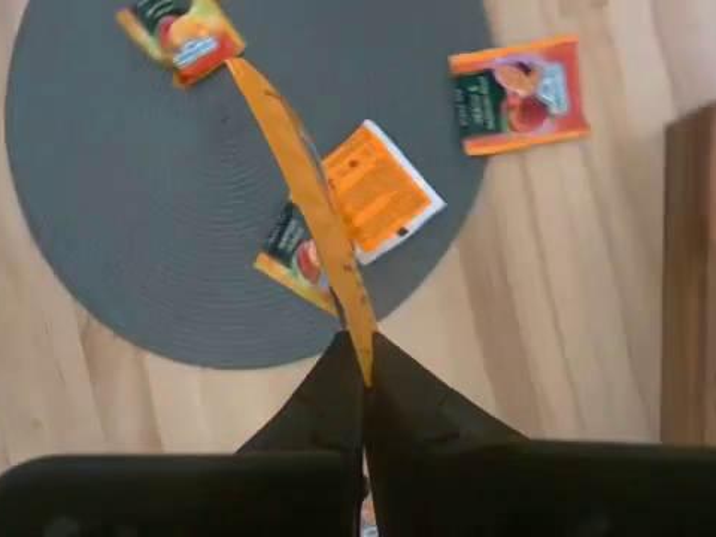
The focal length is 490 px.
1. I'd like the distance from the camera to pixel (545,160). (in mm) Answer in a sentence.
The distance from the camera to pixel (545,160) is 321 millimeters.
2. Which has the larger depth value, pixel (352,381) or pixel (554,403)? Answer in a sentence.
Out of pixel (352,381) and pixel (554,403), the one further from the camera is pixel (554,403).
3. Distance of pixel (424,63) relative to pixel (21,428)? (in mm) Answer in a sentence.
Between pixel (21,428) and pixel (424,63), the distance is 421 millimeters.
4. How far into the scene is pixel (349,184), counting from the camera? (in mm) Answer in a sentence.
From the look of it, pixel (349,184) is 327 millimeters from the camera.
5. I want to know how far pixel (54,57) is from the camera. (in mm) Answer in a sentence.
Pixel (54,57) sits 355 millimeters from the camera.
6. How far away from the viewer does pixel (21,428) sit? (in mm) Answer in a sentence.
From the look of it, pixel (21,428) is 371 millimeters from the camera.
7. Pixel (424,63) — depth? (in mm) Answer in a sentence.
Seen from the camera, pixel (424,63) lies at a depth of 325 millimeters.
